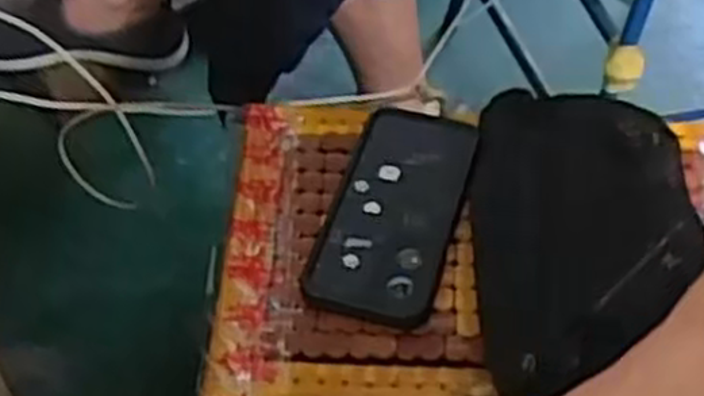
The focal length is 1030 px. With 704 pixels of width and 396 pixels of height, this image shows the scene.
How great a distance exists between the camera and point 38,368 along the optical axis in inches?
44.88

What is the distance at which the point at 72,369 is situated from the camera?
1.158m

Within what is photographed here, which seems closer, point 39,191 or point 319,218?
point 319,218

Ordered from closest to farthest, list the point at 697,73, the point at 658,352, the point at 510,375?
the point at 658,352
the point at 510,375
the point at 697,73

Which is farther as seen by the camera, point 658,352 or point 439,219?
point 439,219

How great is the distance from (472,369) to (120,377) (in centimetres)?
67.2

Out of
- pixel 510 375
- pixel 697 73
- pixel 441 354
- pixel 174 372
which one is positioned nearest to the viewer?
pixel 510 375

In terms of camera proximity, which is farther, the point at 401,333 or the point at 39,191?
the point at 39,191

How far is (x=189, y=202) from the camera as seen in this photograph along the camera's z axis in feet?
4.342

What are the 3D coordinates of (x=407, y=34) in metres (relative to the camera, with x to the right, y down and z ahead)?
(0.061, -0.177, 1.121)

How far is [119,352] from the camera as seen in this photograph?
1197mm

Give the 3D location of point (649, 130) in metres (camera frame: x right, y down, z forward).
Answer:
(0.204, -0.046, 0.700)

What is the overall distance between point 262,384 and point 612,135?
0.289 metres

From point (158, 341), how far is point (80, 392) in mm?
121

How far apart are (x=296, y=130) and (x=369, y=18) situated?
360 mm

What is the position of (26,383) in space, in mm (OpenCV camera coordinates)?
(-348, 198, 1116)

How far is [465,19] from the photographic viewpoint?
138.3cm

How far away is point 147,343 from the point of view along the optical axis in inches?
48.02

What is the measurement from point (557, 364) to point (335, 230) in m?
0.175

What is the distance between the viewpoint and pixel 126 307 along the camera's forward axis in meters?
1.238

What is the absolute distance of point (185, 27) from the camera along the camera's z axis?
4.405 feet

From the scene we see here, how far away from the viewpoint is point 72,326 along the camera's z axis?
3.919ft

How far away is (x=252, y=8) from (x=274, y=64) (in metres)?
0.103
